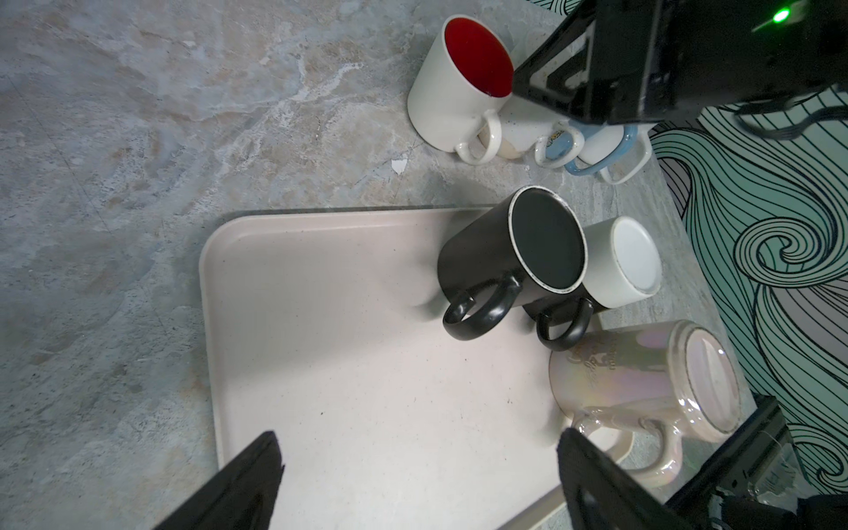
Q: How far to go forward till I'm level with the tray near (321, 284)? Answer in a sentence.
A: For the fingertips to be even with the tray near (321, 284), the arm must advance 14.5 centimeters.
Q: How far must I translate sideways so my jaws align with the tray near (321, 284)? Answer in a sentence.
A: The side offset from the fingertips to the tray near (321, 284) works out to 7.3 centimeters left.
